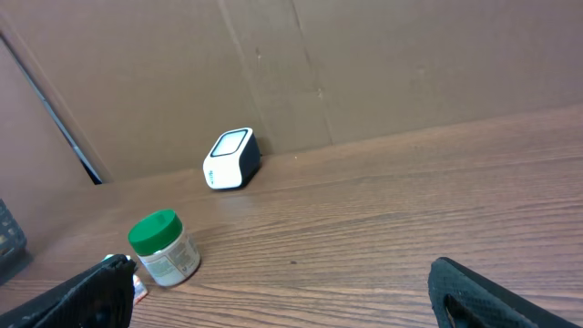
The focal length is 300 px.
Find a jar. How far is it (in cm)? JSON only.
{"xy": [160, 240], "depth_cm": 36.7}
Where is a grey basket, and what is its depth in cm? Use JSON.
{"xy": [13, 250], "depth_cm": 57.7}
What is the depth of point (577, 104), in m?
0.47
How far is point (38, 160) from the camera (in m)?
0.94
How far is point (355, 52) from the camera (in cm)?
54.7
